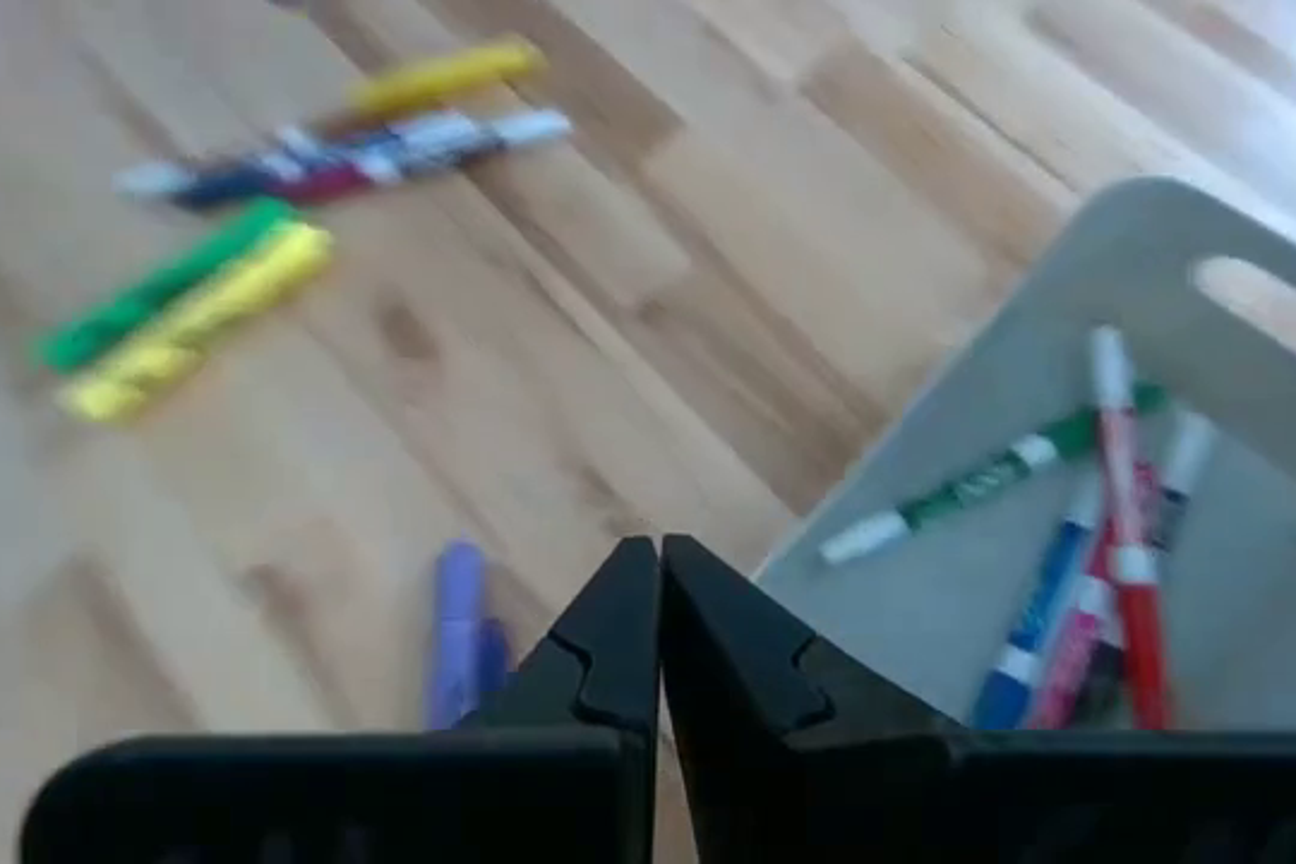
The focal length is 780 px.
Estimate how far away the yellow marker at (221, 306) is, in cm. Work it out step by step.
True size ~ 12.4 cm
Edges: (82, 413), (323, 230)
Size in the image = sqrt((323 - 82)**2 + (413 - 230)**2) = 303 px
Depth = focal length * true size / size in the image = 780 * 12.4 / 303 = 31.9 cm
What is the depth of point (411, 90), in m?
0.36
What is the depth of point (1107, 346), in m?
0.28
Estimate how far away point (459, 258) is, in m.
0.34
